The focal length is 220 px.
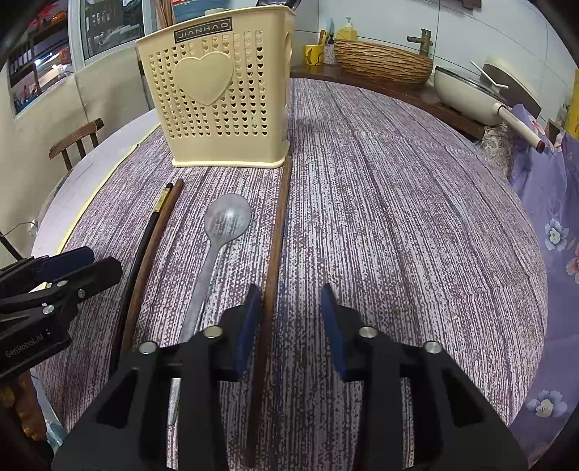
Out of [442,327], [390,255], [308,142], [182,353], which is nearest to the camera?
[182,353]

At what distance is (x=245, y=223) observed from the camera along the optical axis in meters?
0.153

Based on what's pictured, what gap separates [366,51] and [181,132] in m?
0.645

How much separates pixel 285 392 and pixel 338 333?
50 mm

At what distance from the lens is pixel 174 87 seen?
0.487ft

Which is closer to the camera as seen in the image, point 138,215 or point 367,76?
point 138,215

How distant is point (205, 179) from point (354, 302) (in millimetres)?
172

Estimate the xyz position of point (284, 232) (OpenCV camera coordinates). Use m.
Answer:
(-0.004, -0.002, 0.161)

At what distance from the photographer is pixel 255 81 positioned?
0.478ft

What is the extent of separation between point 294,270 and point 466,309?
0.423 ft

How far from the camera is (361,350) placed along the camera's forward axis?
69 millimetres

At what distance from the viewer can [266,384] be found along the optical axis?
9.5cm

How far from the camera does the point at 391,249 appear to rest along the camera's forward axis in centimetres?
15.0

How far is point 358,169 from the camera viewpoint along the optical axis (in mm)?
213

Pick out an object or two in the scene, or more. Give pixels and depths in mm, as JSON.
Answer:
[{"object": "spoon", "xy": [223, 232], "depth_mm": 152}, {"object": "lone brown chopstick", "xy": [279, 232], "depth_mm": 160}, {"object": "cream holder", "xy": [217, 94], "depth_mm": 155}]

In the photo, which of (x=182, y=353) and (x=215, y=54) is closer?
(x=182, y=353)

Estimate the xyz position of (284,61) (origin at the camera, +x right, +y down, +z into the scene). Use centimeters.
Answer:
(-0.5, -13.6, 13.8)

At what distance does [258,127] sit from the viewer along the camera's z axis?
0.181 m
